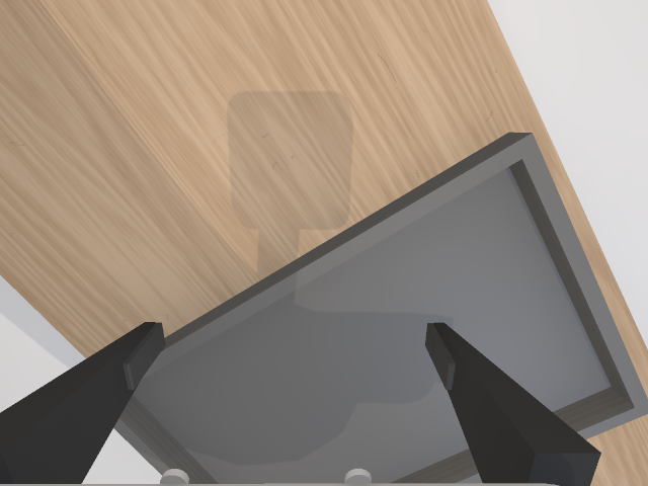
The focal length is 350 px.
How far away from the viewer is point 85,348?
0.154 m

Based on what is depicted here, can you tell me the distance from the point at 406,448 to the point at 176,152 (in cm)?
16.3

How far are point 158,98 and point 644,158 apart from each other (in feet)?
0.574

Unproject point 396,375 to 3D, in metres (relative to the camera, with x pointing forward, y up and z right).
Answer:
(0.152, -0.057, 0.031)

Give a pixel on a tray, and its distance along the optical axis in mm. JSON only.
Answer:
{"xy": [366, 335], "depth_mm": 146}

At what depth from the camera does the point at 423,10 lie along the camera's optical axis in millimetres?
112

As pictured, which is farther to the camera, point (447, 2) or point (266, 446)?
point (266, 446)

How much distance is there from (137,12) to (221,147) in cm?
4.8

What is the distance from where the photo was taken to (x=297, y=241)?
13.7 centimetres

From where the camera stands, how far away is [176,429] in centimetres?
16.3

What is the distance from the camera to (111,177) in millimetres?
130

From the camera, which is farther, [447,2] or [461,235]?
[461,235]

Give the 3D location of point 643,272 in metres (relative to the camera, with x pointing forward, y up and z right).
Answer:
(0.140, -0.012, 0.128)

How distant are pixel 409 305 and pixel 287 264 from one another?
0.052 meters

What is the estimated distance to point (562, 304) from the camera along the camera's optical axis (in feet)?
0.460

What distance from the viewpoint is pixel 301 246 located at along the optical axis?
138mm

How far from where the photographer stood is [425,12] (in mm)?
112

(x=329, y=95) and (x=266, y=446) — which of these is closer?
(x=329, y=95)
